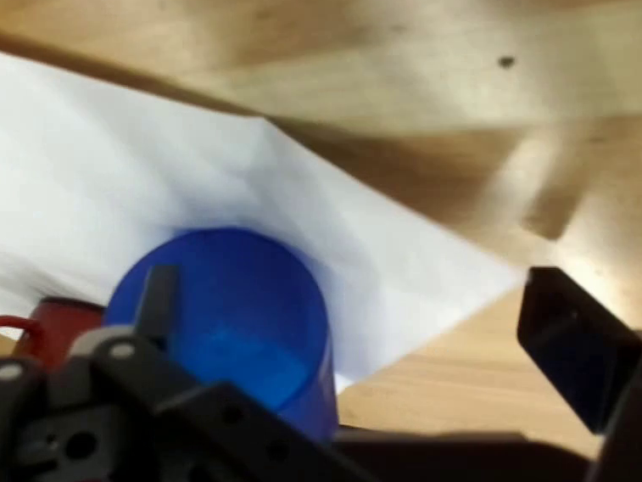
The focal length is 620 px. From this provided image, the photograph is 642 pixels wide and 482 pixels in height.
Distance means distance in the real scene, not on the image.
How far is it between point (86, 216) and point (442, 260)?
0.374ft

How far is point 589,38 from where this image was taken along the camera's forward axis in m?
0.105

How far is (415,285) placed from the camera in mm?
192

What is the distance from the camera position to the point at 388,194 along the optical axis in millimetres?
157

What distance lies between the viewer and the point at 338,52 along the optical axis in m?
0.116

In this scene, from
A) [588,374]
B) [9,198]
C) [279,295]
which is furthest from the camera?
[9,198]

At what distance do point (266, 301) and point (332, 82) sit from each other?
0.215 ft

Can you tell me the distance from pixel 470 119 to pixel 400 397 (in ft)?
0.679

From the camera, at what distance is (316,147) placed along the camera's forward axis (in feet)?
0.474

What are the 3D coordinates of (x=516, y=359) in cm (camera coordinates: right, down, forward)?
(6.9, 4.2, 23.5)

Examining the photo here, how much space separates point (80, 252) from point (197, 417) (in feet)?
0.535

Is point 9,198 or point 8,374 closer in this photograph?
point 8,374

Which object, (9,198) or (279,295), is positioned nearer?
(279,295)

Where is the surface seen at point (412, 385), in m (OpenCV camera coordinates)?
(0.040, 0.064, 0.288)

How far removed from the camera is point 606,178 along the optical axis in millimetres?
135

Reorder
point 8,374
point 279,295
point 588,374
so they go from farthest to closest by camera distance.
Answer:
1. point 279,295
2. point 588,374
3. point 8,374

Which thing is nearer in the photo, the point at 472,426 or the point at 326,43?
the point at 326,43

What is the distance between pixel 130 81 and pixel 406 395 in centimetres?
21.6

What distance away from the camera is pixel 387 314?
20.9 cm

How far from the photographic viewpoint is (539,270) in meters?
0.161

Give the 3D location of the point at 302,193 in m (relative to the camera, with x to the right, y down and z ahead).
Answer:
(-0.005, -0.012, 0.161)

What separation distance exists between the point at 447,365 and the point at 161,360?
6.64 inches

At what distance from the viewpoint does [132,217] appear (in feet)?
0.633
